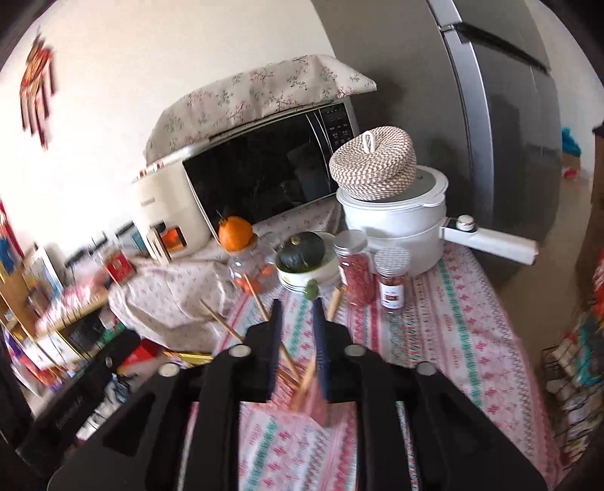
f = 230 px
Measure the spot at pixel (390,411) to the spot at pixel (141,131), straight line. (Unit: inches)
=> Straight line: 41.3 inches.
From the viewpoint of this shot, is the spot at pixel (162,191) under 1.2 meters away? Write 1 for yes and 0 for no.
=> 1
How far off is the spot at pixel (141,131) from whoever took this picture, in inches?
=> The camera is 27.0 inches from the spot at pixel (141,131).
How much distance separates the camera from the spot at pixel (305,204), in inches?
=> 25.4 inches.
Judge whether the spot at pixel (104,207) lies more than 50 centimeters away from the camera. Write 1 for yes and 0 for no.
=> 1
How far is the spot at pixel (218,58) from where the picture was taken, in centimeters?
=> Its depth is about 62.6 centimeters.
